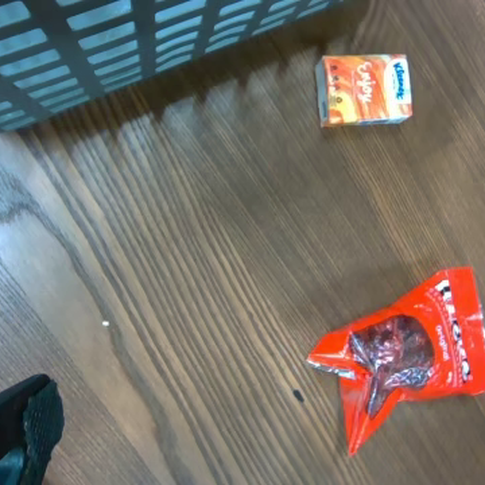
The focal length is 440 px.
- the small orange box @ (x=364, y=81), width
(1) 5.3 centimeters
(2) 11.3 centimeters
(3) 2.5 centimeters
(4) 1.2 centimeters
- (1) 5.3 centimeters
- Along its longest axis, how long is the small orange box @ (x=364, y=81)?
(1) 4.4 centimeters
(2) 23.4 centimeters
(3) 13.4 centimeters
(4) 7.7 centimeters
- (4) 7.7 centimeters
